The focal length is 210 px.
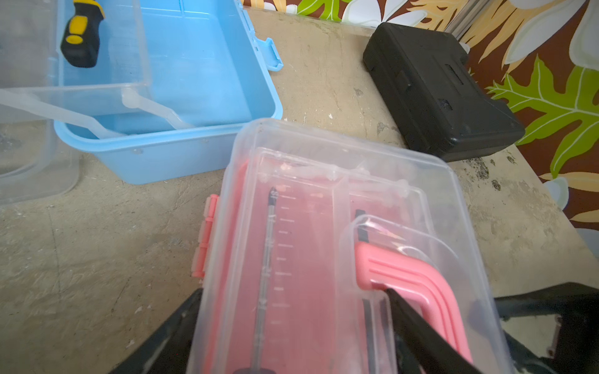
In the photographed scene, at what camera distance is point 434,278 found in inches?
3.85

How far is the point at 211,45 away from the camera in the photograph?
0.972 feet

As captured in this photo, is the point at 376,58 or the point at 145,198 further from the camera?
the point at 376,58

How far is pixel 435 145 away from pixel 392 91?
0.113 m

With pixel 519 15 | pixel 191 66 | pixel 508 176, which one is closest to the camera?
pixel 191 66

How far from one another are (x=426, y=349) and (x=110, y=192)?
247 millimetres

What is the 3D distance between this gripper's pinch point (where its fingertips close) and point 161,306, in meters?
0.136

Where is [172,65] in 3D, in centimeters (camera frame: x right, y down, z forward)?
(-15.7, -14.1, 26.4)

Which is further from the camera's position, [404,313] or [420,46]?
[420,46]

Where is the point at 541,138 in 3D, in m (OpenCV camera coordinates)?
(0.542, -0.096, 0.464)

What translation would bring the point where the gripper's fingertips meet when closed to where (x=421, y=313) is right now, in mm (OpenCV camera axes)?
(57, 5, 1)

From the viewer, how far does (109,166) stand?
0.540 feet

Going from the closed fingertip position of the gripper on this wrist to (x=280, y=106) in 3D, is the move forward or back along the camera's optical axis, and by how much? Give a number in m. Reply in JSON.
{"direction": "forward", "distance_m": 0.098}

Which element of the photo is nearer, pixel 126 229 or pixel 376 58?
pixel 126 229

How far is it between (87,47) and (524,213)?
0.586 m

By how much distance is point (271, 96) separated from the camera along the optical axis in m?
0.193

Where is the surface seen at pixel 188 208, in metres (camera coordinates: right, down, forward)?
(-0.104, 0.022, 0.202)

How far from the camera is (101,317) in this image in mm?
155

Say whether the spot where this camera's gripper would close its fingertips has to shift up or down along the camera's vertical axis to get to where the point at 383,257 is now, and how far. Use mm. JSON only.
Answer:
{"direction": "up", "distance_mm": 19}

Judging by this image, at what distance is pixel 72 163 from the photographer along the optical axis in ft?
0.605

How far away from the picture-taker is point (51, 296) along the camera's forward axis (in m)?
0.152

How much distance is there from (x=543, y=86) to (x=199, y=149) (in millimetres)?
695

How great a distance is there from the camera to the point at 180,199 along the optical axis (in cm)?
20.3

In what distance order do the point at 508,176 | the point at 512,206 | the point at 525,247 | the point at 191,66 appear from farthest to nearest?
the point at 508,176 → the point at 512,206 → the point at 525,247 → the point at 191,66

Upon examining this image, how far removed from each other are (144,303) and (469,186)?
0.448 m

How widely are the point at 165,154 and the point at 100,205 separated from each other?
0.079 metres

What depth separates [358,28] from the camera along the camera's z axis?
0.455m
